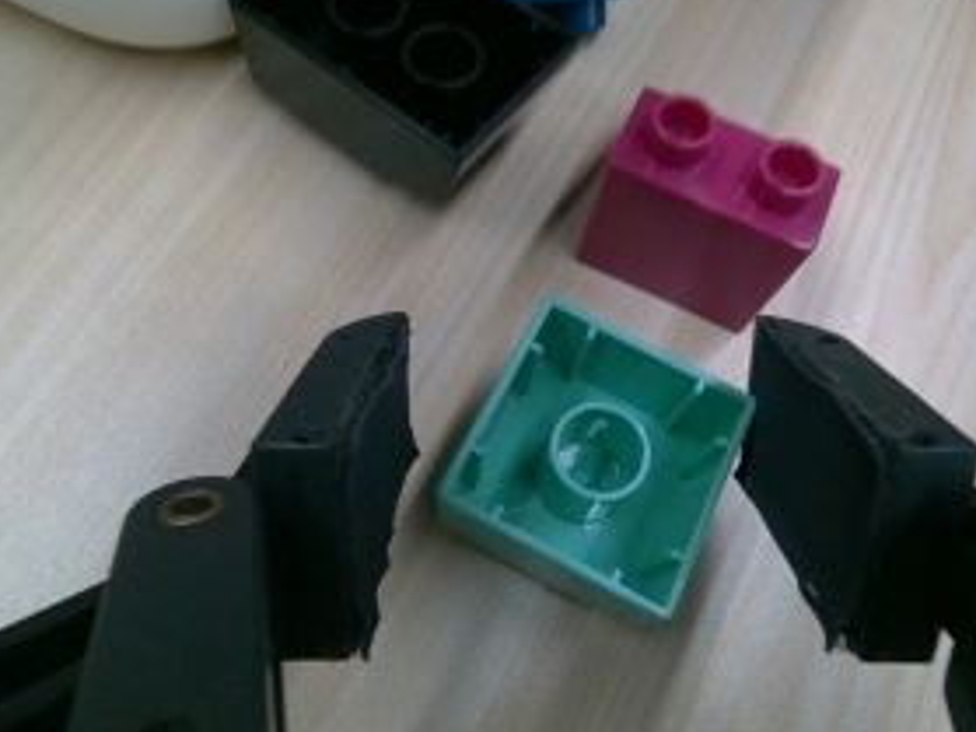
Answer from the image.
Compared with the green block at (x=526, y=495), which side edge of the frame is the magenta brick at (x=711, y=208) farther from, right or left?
left
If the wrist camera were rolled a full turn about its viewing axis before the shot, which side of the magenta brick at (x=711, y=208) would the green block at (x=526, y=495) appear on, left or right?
left
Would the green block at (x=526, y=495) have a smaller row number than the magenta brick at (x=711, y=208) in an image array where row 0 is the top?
no
